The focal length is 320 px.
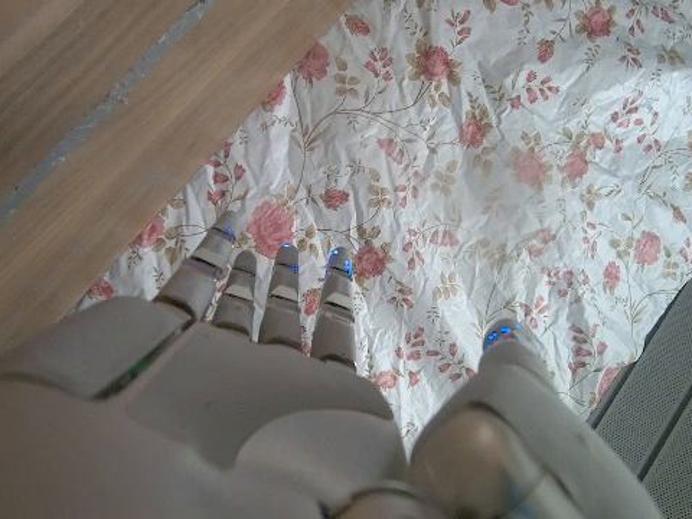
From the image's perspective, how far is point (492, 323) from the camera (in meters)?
0.613

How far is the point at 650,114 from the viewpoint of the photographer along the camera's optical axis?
66.0 centimetres

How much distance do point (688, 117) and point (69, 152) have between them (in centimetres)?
98.3

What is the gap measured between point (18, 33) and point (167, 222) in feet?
1.140

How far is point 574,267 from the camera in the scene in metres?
0.628

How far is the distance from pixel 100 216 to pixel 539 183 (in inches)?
26.32

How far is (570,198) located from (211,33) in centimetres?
62.9

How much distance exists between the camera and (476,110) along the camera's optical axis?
22.95 inches

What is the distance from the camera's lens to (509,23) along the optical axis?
0.584m

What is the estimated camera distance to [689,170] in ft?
2.304

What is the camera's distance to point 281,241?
0.519 metres

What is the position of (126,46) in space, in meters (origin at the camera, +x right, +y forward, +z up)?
(-0.152, 0.214, 0.135)

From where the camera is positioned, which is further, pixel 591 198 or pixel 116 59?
pixel 591 198

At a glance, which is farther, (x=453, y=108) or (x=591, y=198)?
(x=591, y=198)

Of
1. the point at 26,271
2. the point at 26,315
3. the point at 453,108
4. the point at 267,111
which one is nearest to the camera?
the point at 26,271

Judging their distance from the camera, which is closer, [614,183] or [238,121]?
[238,121]

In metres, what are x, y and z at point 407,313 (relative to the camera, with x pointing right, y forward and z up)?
(0.104, 0.575, -0.088)

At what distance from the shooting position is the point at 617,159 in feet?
2.145

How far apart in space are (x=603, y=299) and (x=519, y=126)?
0.339 m

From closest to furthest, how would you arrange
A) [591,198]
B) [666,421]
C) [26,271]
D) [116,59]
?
1. [116,59]
2. [26,271]
3. [591,198]
4. [666,421]

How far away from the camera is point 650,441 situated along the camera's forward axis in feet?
3.926

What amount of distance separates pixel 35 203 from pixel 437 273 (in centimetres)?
53.7

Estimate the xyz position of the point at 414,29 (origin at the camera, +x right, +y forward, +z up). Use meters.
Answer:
(0.111, 0.566, 0.355)
